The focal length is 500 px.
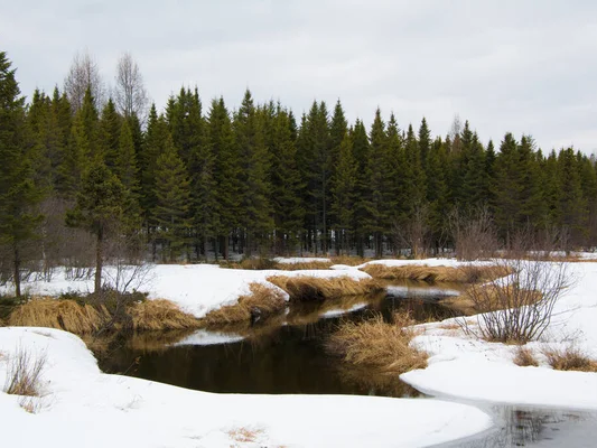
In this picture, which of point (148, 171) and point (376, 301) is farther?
point (148, 171)

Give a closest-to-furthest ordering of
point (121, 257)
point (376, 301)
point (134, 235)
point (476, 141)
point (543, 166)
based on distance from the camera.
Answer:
point (121, 257)
point (134, 235)
point (376, 301)
point (476, 141)
point (543, 166)

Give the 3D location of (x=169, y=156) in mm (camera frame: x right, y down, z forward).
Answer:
(-9090, -4782, 35107)

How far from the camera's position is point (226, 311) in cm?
1910

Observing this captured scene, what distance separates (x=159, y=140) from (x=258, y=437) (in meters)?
35.9

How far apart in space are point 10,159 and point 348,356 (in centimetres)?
1160

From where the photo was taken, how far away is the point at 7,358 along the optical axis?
7985 millimetres

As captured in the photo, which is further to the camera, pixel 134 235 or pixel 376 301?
pixel 376 301

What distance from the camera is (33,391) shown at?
6.61m

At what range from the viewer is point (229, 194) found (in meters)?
37.9

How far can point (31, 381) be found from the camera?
22.1 feet

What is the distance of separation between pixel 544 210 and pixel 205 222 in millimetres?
31764

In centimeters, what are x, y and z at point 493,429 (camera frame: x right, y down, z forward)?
(293, 309, 760)

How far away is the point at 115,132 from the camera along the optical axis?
41.2 metres

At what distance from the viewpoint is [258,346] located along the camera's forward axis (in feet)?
50.2

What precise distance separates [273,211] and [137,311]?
80.7 feet

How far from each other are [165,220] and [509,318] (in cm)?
2721

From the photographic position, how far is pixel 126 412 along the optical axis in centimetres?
665

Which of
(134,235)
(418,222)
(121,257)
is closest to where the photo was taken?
(121,257)

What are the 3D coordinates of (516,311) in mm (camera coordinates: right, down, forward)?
(5249, 2114, 12167)

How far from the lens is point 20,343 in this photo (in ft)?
28.8

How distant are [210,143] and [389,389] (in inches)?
1230

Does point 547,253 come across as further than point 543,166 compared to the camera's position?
No
